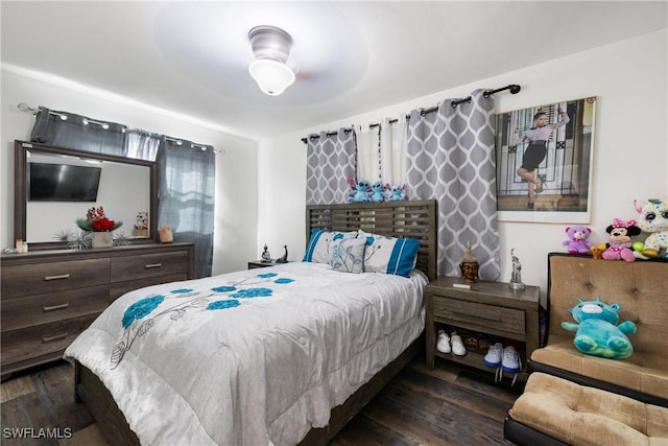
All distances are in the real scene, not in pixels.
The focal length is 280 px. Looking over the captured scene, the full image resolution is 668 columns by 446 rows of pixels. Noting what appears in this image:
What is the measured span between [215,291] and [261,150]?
309cm

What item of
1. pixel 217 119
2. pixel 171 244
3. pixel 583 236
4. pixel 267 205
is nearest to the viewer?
pixel 583 236

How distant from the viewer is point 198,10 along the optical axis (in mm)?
1647

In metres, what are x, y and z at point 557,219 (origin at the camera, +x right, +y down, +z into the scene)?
(1.70, -0.02, 2.16)

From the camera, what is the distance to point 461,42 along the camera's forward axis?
196 centimetres

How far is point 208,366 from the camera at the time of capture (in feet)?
3.42

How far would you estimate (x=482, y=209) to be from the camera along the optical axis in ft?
7.97

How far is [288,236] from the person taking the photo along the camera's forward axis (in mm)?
4023

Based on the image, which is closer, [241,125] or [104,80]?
[104,80]

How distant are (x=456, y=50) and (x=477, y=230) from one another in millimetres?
1415

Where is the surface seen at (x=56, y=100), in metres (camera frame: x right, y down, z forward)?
(-2.50, -1.10, 2.56)

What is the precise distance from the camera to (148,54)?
6.94 ft

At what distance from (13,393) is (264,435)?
2127 millimetres

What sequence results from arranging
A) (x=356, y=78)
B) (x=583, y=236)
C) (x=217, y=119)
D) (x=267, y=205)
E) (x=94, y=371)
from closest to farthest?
(x=94, y=371) → (x=583, y=236) → (x=356, y=78) → (x=217, y=119) → (x=267, y=205)

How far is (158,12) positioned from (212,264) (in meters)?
2.81

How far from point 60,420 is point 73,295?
1.03m

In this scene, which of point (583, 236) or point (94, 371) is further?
point (583, 236)

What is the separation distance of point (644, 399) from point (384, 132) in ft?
8.64

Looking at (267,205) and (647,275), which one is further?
(267,205)

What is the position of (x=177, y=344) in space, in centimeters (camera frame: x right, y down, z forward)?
(-64, 50, 117)

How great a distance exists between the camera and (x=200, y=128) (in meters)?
3.69

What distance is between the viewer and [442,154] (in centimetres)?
261

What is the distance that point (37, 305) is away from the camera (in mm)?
2170
